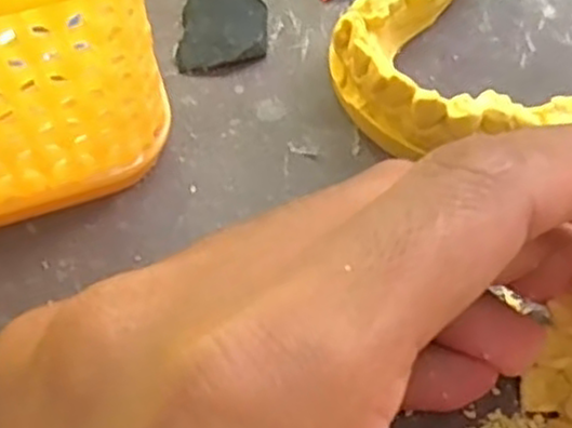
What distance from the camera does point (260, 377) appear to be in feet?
0.272

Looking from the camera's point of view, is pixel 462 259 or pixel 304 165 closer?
pixel 462 259

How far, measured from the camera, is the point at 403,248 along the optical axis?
9.4 centimetres

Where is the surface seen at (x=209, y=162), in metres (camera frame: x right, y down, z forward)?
(-0.017, -0.011, 0.175)

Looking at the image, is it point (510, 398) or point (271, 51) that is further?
point (271, 51)

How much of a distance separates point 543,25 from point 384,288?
0.428 ft

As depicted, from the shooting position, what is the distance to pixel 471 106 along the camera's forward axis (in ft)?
0.524

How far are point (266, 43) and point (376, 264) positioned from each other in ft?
0.362

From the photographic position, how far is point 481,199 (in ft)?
0.326

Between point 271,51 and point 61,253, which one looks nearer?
point 61,253

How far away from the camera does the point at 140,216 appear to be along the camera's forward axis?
6.63 inches

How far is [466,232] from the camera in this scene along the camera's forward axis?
9.7 centimetres

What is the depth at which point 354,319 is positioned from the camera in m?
0.088

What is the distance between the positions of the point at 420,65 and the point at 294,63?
0.030m

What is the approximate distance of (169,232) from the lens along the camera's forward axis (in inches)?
6.56

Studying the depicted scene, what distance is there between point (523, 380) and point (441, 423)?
0.018m

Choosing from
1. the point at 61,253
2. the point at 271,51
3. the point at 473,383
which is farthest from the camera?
the point at 271,51

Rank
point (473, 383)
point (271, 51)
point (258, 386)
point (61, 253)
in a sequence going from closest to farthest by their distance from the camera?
1. point (258, 386)
2. point (473, 383)
3. point (61, 253)
4. point (271, 51)

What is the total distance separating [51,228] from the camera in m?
0.167

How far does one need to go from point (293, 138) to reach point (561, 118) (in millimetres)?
58

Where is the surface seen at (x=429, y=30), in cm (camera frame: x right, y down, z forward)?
(3.6, -4.5, 19.4)

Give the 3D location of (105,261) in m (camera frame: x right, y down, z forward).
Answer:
(-0.037, 0.010, 0.163)

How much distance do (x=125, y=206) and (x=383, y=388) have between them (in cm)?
9.6
